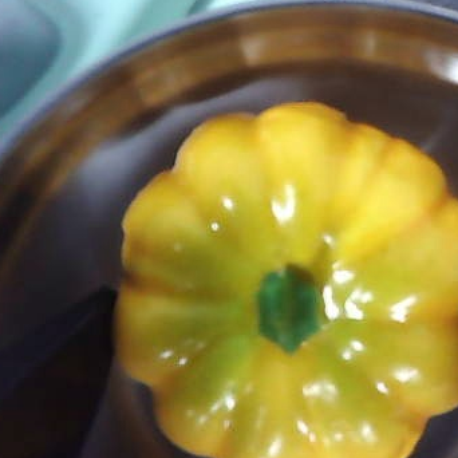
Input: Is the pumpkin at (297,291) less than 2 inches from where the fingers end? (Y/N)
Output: Y.
